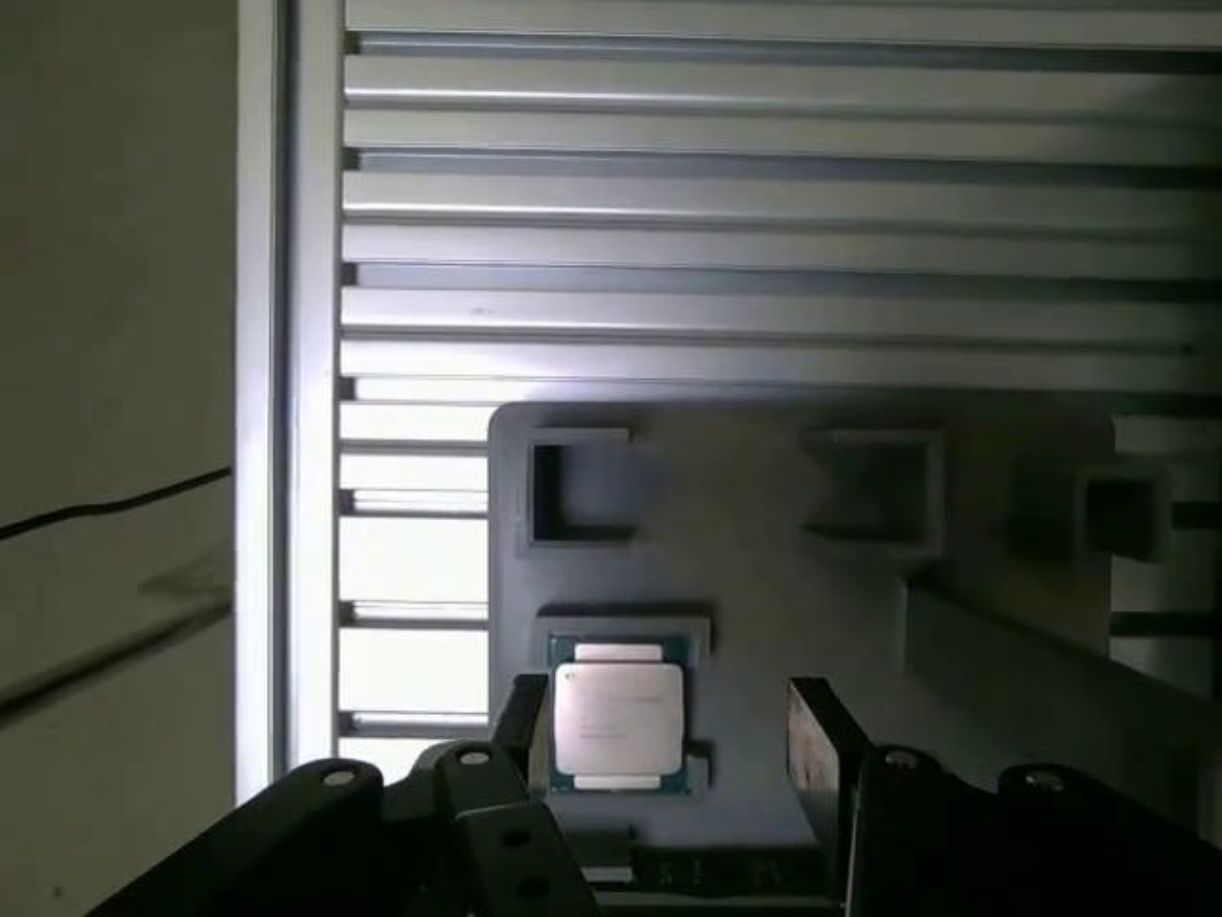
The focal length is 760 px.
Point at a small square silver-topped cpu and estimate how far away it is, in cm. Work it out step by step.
Location: (617, 715)
Endpoints: (617, 661), (617, 788)
Apparent size = 788 - 661 = 127 px
Real size ≈ 4.3 cm
Distance from the camera = focal length * real size / apparent size = 760 * 4.3 / 127 = 25.7 cm
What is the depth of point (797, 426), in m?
0.259
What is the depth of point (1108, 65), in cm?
26.1
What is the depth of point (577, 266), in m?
0.264
